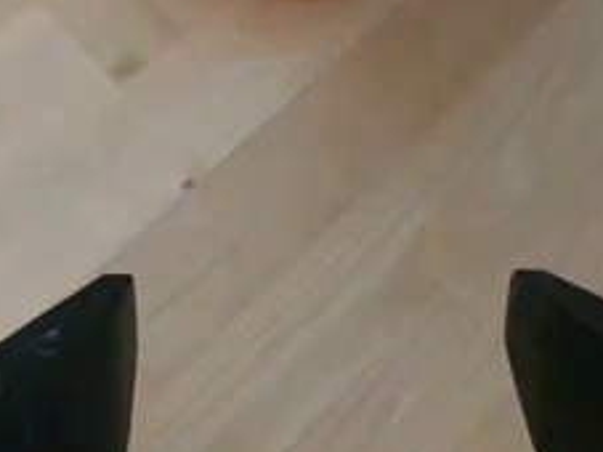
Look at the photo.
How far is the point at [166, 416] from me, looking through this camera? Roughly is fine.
Roughly 31 cm.

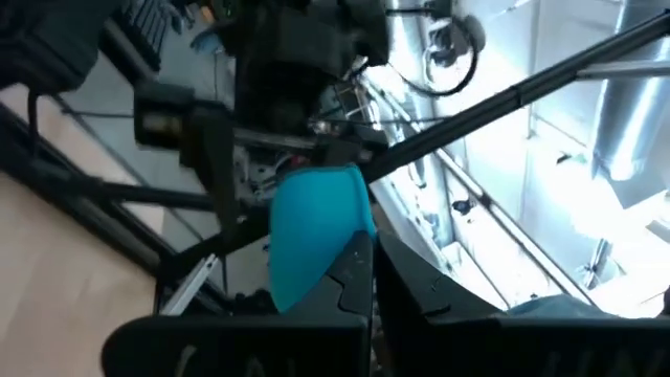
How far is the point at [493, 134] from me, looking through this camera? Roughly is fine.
Roughly 341 cm.

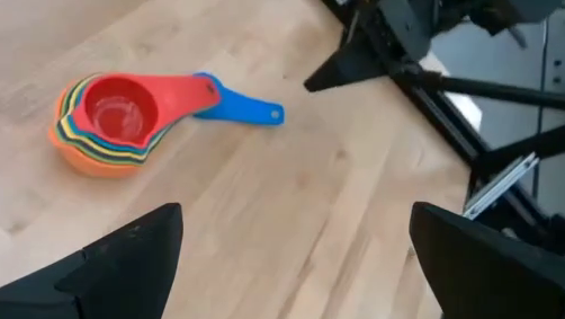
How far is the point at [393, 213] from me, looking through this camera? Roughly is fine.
Roughly 54 cm.

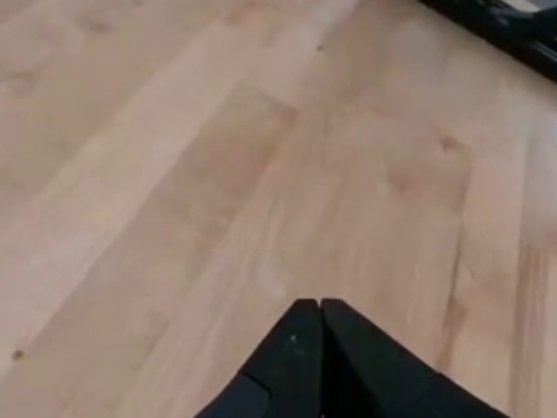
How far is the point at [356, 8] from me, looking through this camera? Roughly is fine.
Roughly 56 cm.

